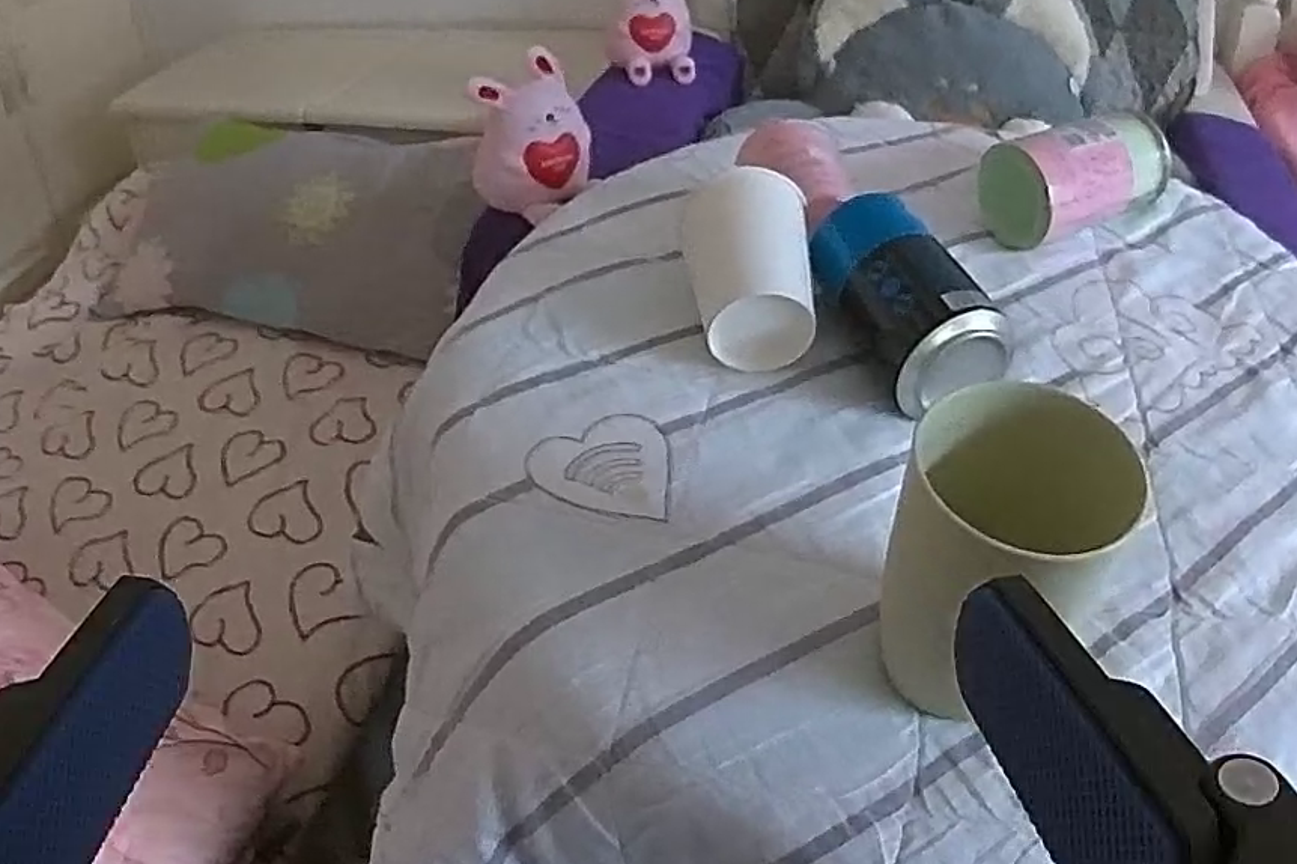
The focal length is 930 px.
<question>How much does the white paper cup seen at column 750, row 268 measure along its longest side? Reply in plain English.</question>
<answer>Looks like 10.4 centimeters.</answer>
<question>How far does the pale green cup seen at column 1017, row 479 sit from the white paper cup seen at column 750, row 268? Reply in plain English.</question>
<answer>Somewhere around 17.4 centimeters.</answer>
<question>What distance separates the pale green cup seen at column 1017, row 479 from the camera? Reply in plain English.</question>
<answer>Somewhere near 28.3 centimeters.</answer>
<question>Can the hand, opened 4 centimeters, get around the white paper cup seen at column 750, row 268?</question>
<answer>No.</answer>
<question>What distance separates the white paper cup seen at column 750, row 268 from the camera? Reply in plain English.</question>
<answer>It's roughly 42.3 centimeters from the lens.</answer>
